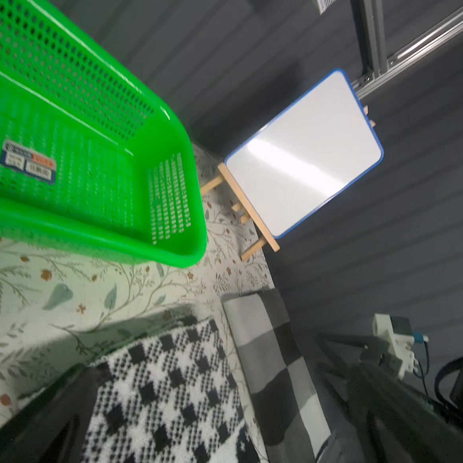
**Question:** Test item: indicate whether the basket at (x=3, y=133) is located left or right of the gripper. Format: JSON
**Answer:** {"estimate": "left"}

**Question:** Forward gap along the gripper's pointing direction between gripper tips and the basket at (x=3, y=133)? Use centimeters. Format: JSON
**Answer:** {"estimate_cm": 24.2}

